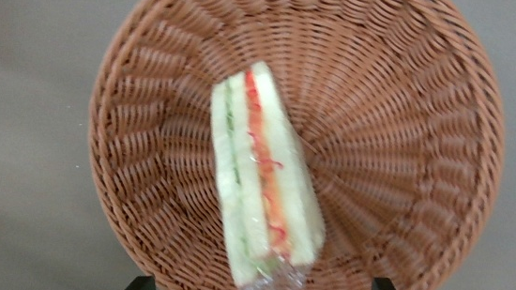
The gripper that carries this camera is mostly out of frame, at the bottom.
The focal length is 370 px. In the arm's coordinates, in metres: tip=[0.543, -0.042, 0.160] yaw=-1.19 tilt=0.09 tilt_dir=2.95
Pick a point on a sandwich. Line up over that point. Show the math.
Sandwich: pixel (263, 190)
Spot straight below the gripper: (273, 248)
Offset right in the picture ≈ -0.008 m
Offset up in the picture ≈ 0.025 m
Picture right, in the arm's axes = (cos(yaw), sin(yaw)) = (cos(-1.19), sin(-1.19)) = (0.372, -0.928)
Picture up, in the arm's axes = (-sin(yaw), cos(yaw)) = (0.928, 0.372)
Move = offset right · picture right + offset up · picture up = -0.008 · (0.372, -0.928) + 0.025 · (0.928, 0.372) = (0.020, 0.017) m
Goal = tip + move = (0.543, -0.042) + (0.020, 0.017) = (0.563, -0.025) m
Distance to move = √(0.020² + 0.017²) = 0.026 m
Already lined up (within 0.02 m)? 0.026 ≥ 0.02, so no
